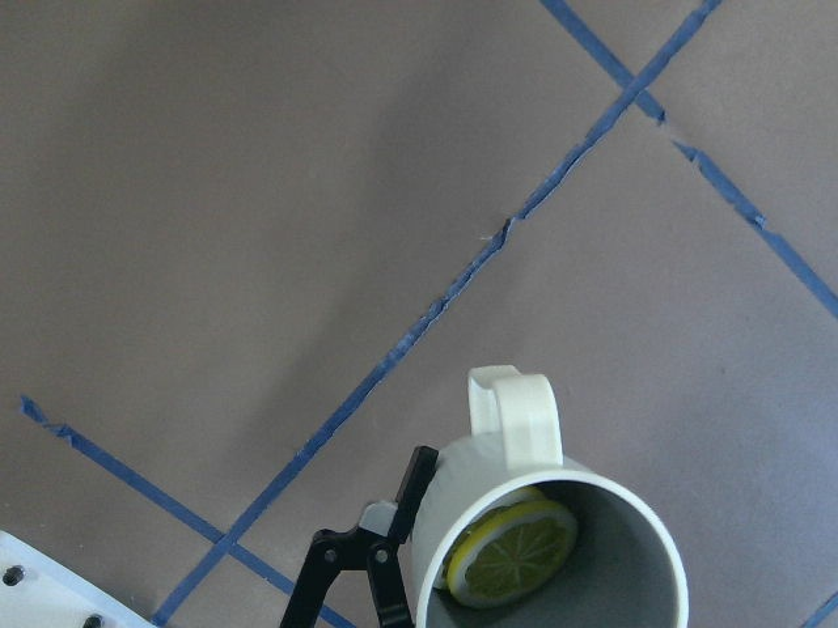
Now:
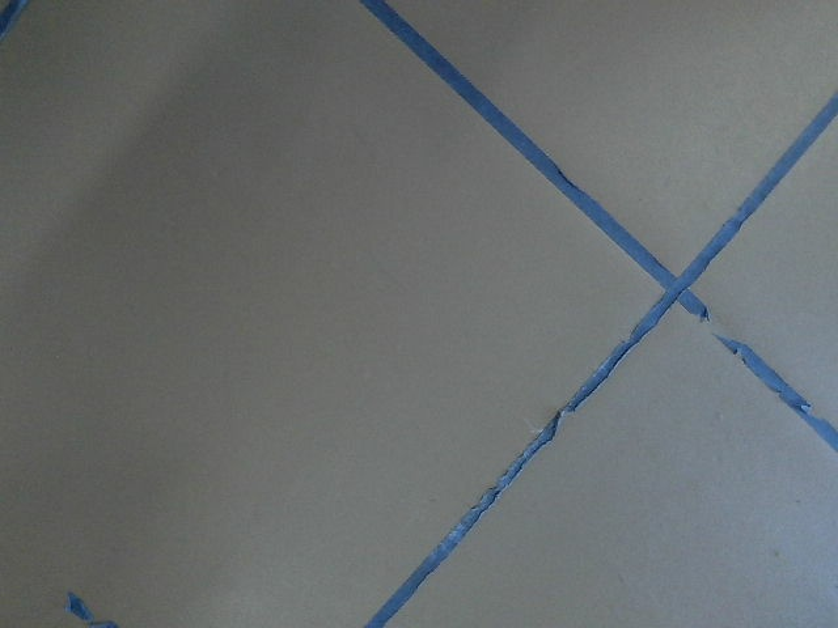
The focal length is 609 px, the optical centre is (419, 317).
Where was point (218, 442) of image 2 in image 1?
[160, 244]
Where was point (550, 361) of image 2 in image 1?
[501, 165]
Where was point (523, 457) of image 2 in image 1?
[472, 266]
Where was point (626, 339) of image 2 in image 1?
[580, 143]
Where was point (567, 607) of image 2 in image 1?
hidden
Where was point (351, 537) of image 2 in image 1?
[300, 343]
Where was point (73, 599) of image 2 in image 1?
[27, 402]
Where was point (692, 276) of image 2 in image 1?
[650, 76]
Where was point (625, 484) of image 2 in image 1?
[574, 295]
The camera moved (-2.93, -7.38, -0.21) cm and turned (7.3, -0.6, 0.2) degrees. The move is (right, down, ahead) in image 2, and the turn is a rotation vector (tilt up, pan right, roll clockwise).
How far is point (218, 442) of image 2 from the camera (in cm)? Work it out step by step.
Same point in image 1: (160, 244)
Lens distortion: small
With the camera's turn undone = (160, 244) rotated by (-7.3, 0.6, -0.2) degrees = (169, 323)
Disparity in y = 323 - 442 = -119 px
Pixels from centre = 323 - 317 = 6 px
Depth = (focal length * move down - pixels from centre * move ahead) / disparity = (609 * (-7.38) - 6 * (-0.21)) / (-119) = (-4494.42 - (-1.26)) / (-119) = -4493.16 / (-119) = 37.8 cm
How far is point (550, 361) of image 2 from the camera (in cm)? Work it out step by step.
Same point in image 1: (501, 165)
Lens distortion: small
With the camera's turn undone = (501, 165) rotated by (-7.3, 0.6, -0.2) degrees = (505, 245)
Disparity in y = 245 - 361 = -116 px
Pixels from centre = 245 - 317 = -72 px
Depth = (focal length * move down - pixels from centre * move ahead) / disparity = (609 * (-7.38) - (-72) * (-0.21)) / (-116) = (-4494.42 - 15.12) / (-116) = -4509.54 / (-116) = 38.9 cm
